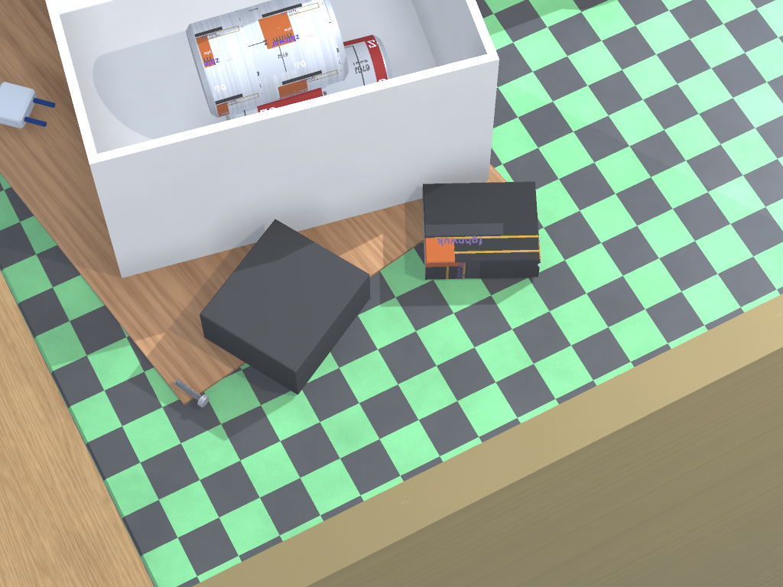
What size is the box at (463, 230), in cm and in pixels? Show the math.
Physical span ≈ 8.8 cm
Opposite edges: (423, 231), (537, 229)
Span in pixels = sqrt((537 - 423)^2 + (231 - 229)^2) = 114 px
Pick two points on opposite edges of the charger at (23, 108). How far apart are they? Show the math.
Physical span ≈ 3.5 cm
Opposite edges: (19, 128), (29, 88)
Span in pixels = sqrt((29 - 19)^2 + (128 - 88)^2) = 41 px
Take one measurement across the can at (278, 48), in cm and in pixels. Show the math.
Physical span ≈ 11.0 cm
Opposite edges: (198, 72), (339, 31)
Span in pixels = sqrt((339 - 198)^2 + (72 - 31)^2) = 147 px
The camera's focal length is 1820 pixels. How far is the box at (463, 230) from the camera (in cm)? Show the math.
Distance from the camera = focal length * physical span / span in pixels = 1820 * 8.8 / 114 = 140.5 cm
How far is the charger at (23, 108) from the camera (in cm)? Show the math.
Distance from the camera = focal length * physical span / span in pixels = 1820 * 3.5 / 41 = 155.4 cm
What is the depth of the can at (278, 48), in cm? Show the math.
Distance from the camera = focal length * physical span / span in pixels = 1820 * 11.0 / 147 = 136.2 cm
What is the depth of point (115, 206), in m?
1.324
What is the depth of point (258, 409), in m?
1.369
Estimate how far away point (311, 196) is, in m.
1.395
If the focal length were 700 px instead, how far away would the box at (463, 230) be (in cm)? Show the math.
Distance from the camera = focal length * physical span / span in pixels = 700 * 8.8 / 114 = 54.0 cm
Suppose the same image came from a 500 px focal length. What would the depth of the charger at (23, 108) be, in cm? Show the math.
Distance from the camera = focal length * physical span / span in pixels = 500 * 3.5 / 41 = 42.7 cm
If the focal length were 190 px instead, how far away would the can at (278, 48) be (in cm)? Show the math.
Distance from the camera = focal length * physical span / span in pixels = 190 * 11.0 / 147 = 14.2 cm
